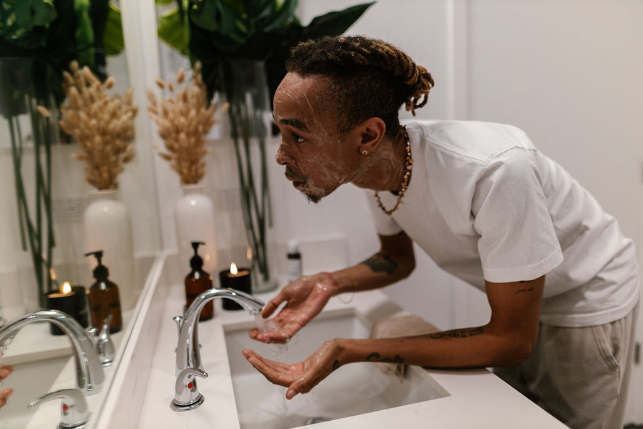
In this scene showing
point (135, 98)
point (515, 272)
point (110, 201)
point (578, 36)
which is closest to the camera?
point (515, 272)

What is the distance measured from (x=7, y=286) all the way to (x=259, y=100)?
812mm

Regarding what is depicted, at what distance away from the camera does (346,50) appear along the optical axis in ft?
2.23

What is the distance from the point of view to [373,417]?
644 mm

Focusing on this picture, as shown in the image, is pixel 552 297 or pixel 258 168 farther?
pixel 258 168

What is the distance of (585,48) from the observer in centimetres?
156

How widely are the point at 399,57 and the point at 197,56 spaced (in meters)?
0.70

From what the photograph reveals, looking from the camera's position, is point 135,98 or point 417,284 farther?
point 417,284

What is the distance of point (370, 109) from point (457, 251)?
36cm

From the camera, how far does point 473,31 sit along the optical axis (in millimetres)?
1542

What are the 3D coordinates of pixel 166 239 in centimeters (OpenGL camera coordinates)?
(-48, -8, -138)

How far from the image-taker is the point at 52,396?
1.74ft

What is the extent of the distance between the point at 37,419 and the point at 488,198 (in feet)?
2.21

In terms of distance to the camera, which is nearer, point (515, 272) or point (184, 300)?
point (515, 272)

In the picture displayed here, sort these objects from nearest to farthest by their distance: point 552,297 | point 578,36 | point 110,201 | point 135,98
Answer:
point 552,297 → point 110,201 → point 135,98 → point 578,36

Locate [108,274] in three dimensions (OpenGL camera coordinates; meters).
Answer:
(-0.45, -0.13, -0.95)

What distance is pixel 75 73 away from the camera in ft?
3.55

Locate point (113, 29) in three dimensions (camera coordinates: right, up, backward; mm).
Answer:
(-590, 527, -1271)

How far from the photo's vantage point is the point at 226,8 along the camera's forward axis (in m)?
1.15

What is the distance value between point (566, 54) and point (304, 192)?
1.28 m

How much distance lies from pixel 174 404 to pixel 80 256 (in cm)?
48

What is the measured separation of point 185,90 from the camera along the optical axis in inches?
47.2

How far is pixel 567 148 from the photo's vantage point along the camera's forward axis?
162 cm
